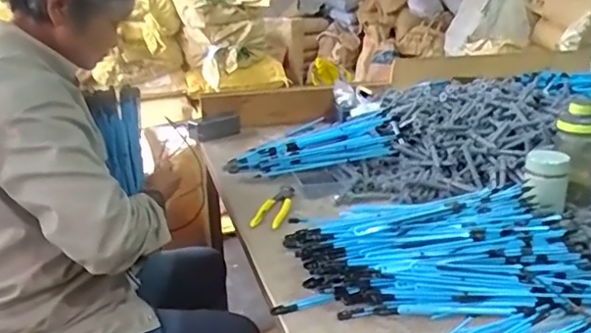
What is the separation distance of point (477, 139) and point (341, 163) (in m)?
0.267

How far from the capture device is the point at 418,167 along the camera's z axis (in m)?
1.073

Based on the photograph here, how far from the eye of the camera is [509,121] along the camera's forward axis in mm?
1109

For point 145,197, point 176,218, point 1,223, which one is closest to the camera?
point 1,223

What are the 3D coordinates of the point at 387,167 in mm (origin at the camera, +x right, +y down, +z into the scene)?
(181, 3, 1109)

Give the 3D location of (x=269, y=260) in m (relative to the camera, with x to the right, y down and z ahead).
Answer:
(-0.038, 0.137, 0.826)

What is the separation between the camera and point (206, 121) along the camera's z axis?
1435mm

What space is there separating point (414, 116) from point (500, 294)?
22.56 inches

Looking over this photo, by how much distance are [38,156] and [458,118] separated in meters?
0.797

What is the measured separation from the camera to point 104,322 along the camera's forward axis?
944 mm

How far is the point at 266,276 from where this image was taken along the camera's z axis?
0.781 m

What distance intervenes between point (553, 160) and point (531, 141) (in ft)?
0.552

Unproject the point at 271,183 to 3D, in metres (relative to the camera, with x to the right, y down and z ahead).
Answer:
(-0.046, 0.033, 1.084)

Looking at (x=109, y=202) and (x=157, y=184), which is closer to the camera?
(x=109, y=202)

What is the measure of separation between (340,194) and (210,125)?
1.715 ft

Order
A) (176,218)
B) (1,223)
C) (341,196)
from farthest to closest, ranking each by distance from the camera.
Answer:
(176,218) > (341,196) > (1,223)

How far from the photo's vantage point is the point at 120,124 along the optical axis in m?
0.991

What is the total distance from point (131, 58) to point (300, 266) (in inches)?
64.70

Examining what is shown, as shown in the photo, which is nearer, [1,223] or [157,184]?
[1,223]

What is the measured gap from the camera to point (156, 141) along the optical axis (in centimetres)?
170.0

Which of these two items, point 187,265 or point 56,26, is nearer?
point 56,26

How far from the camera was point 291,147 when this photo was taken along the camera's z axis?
114.4 cm

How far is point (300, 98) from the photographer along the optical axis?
146.2 centimetres
